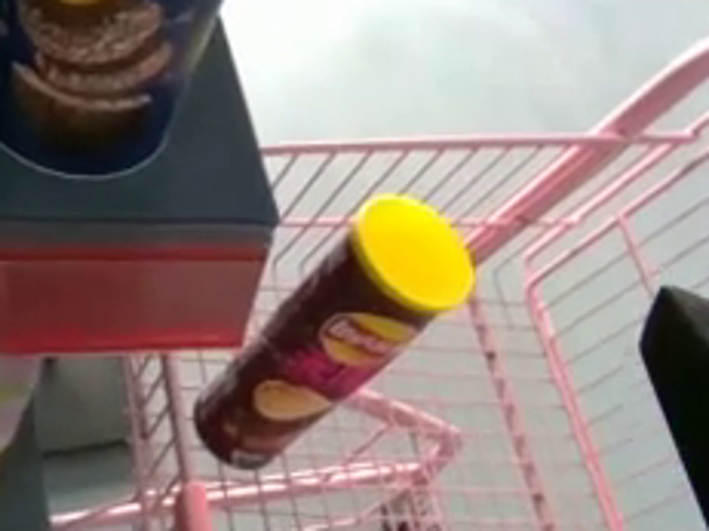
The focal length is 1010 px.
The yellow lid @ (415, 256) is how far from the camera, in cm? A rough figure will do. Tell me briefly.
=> Depth: 52 cm.
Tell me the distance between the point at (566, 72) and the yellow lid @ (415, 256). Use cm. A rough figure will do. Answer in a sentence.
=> That's roughly 166 cm.
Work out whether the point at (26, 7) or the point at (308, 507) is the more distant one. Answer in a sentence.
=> The point at (308, 507), it's more distant.
